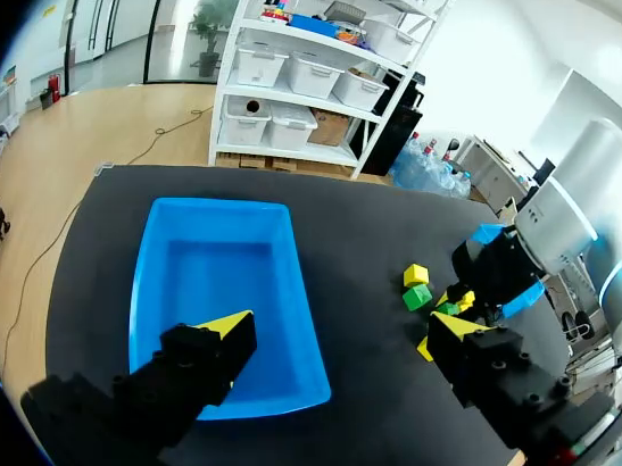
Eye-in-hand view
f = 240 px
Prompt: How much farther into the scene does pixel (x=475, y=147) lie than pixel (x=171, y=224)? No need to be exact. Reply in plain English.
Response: Pixel (x=475, y=147) is 2135 millimetres farther back.

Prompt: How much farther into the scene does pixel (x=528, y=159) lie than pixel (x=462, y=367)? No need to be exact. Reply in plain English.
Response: Pixel (x=528, y=159) is 2260 millimetres farther back.

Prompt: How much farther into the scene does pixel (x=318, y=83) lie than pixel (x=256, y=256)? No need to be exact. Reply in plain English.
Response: Pixel (x=318, y=83) is 921 millimetres farther back.

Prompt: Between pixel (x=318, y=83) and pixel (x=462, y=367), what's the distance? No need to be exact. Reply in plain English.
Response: About 1510 millimetres apart.

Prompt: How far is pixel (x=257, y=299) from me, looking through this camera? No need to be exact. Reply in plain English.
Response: 281 millimetres from the camera.

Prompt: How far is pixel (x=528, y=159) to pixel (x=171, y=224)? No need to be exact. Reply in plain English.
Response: The distance is about 4086 millimetres.

